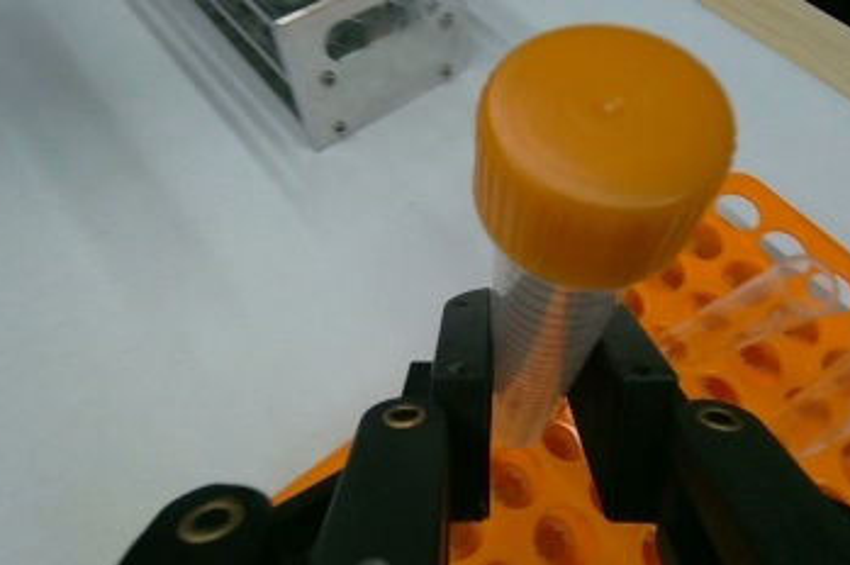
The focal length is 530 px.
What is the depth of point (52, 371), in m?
0.218
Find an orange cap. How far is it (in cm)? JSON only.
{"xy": [607, 127], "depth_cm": 4.0}
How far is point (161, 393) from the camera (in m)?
0.215
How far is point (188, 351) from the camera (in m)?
0.224
